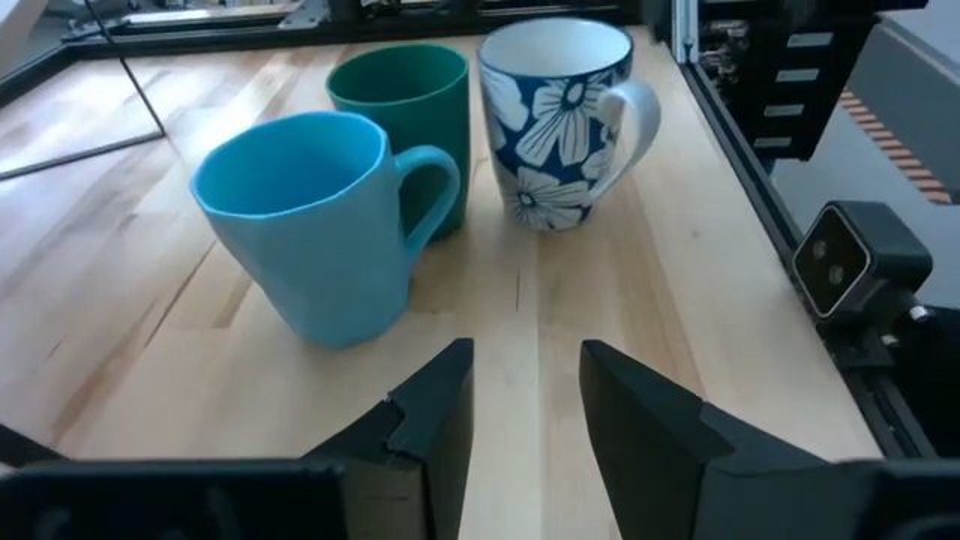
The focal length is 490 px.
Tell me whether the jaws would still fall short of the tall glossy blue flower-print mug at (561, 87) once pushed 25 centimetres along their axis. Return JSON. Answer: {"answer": false}
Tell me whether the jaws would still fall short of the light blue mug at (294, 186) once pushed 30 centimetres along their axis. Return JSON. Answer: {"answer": false}
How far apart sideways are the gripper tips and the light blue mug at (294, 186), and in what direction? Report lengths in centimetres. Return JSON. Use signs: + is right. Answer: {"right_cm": -11.3}
